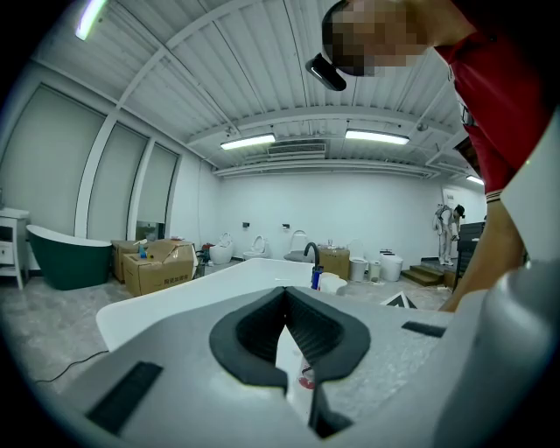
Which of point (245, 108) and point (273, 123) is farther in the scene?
point (273, 123)

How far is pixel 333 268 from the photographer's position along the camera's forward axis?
227.0 centimetres

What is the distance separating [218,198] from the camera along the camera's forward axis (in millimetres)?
4045

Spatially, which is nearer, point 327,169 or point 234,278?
point 234,278

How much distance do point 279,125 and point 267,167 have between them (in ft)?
3.844

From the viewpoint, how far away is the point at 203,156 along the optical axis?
304.9 centimetres

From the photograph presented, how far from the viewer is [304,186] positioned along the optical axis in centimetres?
339.5

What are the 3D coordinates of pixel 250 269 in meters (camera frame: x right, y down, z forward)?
(-0.322, 0.496, 1.336)

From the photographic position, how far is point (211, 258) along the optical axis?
310.4 centimetres

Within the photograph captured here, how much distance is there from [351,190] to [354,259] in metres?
1.704

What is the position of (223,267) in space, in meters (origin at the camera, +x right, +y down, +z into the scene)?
(-1.407, 1.083, 2.996)

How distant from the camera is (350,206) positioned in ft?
10.048

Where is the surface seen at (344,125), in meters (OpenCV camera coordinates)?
(1.208, -1.872, 2.057)

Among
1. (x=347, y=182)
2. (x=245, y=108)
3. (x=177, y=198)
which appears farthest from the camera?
(x=347, y=182)

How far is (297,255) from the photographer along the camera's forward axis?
2686 mm

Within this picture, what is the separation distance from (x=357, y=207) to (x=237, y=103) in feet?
11.033

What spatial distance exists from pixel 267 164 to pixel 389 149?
10.032 ft

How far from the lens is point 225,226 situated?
390.1 cm

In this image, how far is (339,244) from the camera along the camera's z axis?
305.7 centimetres

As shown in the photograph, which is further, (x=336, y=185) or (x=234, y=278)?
(x=336, y=185)

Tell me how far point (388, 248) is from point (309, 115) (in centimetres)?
336.5

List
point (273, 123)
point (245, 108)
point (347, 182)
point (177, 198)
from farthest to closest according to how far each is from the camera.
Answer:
point (347, 182), point (177, 198), point (273, 123), point (245, 108)

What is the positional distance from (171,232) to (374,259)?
4865mm
